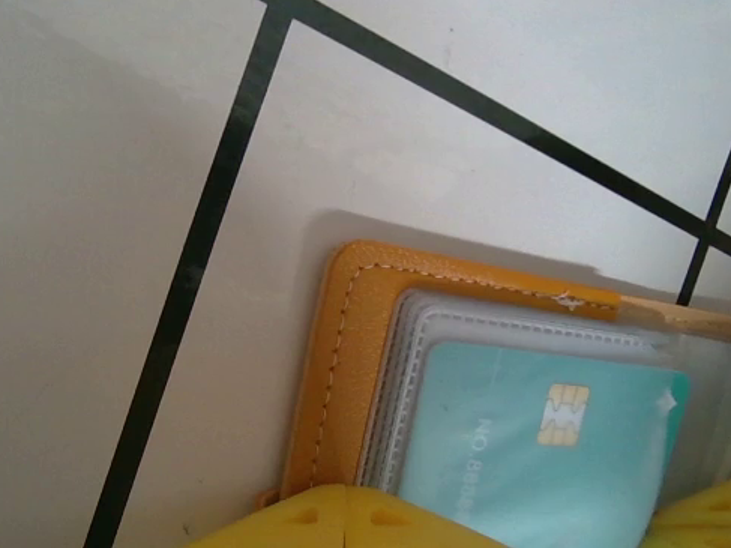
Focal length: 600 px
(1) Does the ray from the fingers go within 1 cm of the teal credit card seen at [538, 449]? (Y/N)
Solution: N
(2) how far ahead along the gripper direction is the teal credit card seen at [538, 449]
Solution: 0.012 m
